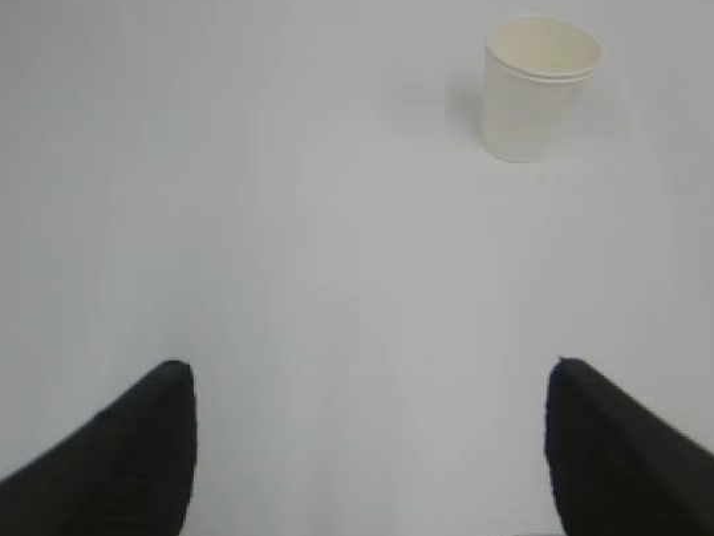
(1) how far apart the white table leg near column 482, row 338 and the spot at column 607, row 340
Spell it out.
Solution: can't see any white table leg
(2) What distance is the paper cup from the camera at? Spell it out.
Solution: forty-three centimetres
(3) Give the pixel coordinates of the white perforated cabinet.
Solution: not visible
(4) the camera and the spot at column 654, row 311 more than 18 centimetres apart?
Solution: yes
